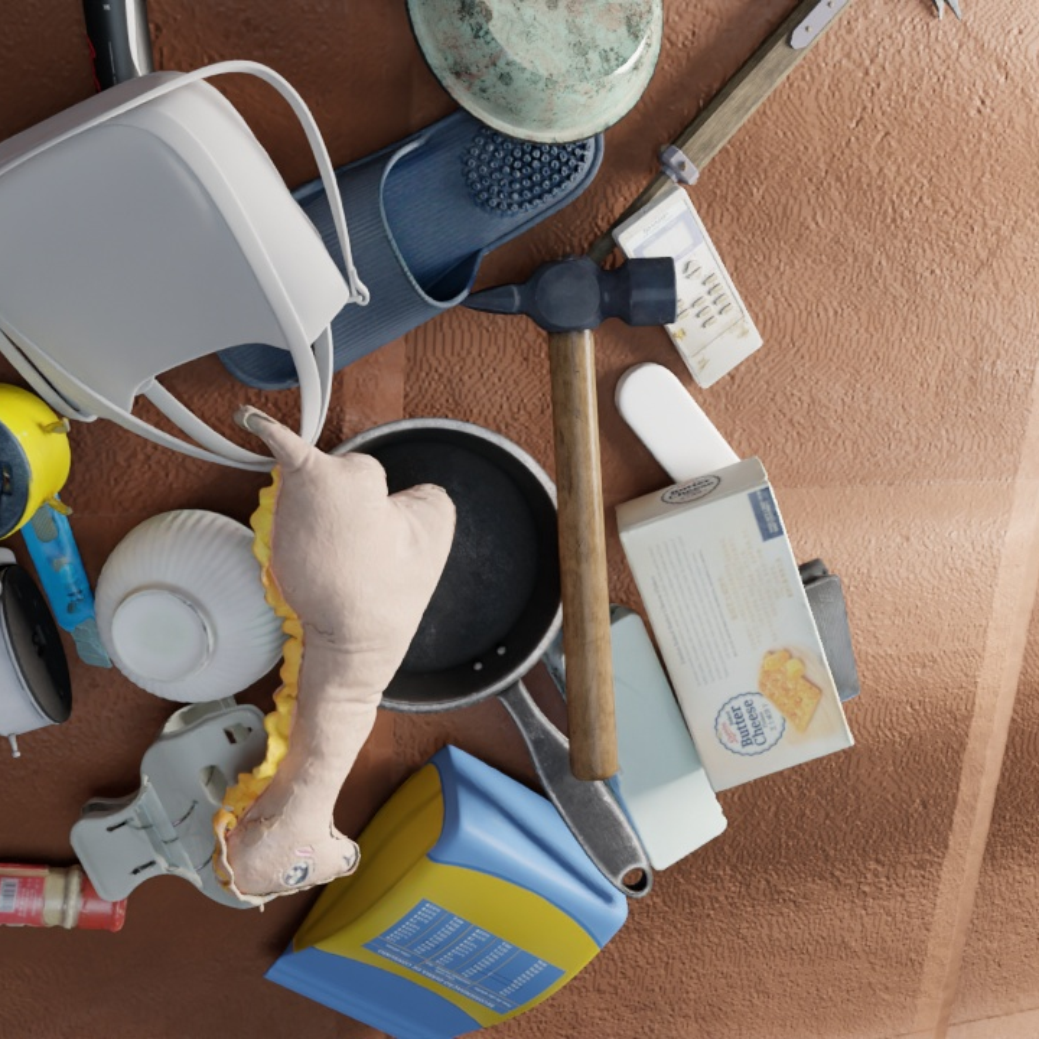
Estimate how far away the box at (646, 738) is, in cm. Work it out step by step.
Endpoints: (559, 636), (679, 860)
Actual span ≈ 17.9 cm
Apparent span = √((679 - 559)² + (860 - 636)²) = 254 px
Focal length ≈ 1320 px
Distance = focal length · actual span / apparent span = 1320 · 17.9 / 254 = 93.0 cm
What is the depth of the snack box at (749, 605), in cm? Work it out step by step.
Endpoints: (684, 480), (783, 770)
Actual span ≈ 20.7 cm
Apparent span = √((783 - 684)² + (770 - 480)²) = 306 px
Distance = focal length · actual span / apparent span = 1320 · 20.7 / 306 = 89.3 cm
